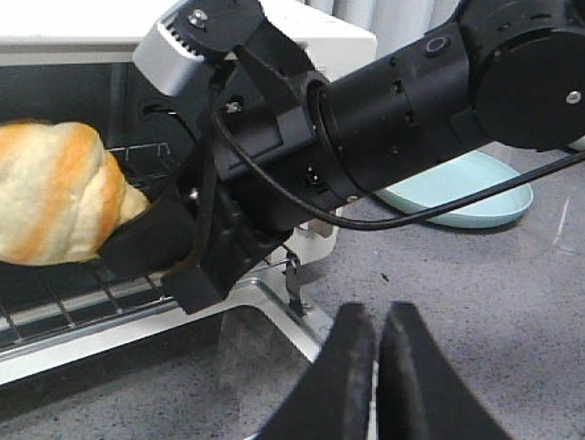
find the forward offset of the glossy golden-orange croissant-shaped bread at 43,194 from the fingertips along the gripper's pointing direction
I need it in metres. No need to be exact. ~0.18 m
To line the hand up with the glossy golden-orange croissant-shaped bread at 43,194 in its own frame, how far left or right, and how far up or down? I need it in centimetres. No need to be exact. Left: 15 cm; down: 4 cm
